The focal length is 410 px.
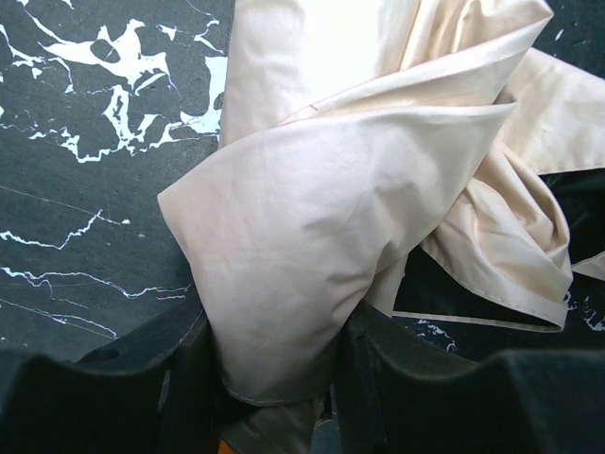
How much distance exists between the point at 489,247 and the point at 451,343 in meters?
0.068

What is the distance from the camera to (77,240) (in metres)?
0.142

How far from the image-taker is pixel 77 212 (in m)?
0.141

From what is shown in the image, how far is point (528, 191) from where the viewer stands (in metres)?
0.113

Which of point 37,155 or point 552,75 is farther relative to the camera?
point 37,155

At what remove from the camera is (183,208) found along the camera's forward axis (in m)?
0.097

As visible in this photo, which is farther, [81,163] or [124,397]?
[81,163]

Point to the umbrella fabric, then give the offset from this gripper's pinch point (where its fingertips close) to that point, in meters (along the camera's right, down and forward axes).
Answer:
(317, 218), offset (0.012, -0.021, -0.060)

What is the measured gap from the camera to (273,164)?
0.284 ft

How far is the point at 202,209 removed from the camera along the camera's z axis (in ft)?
0.309

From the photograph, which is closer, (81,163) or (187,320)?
(187,320)

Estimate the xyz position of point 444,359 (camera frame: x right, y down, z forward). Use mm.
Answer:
(26, 24, 76)

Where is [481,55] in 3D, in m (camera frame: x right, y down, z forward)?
(0.043, -0.041, 0.099)

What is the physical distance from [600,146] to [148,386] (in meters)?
0.125

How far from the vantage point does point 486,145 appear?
10.9cm

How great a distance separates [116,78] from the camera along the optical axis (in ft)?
0.448
